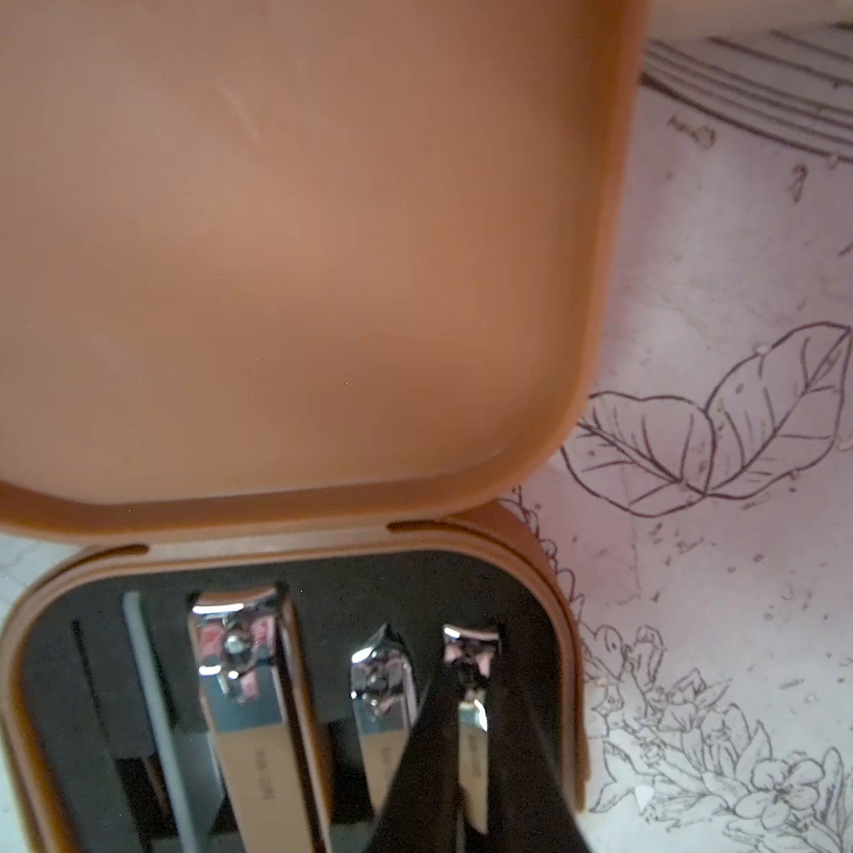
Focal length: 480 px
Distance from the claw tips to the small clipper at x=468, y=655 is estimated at 0.4 inches.
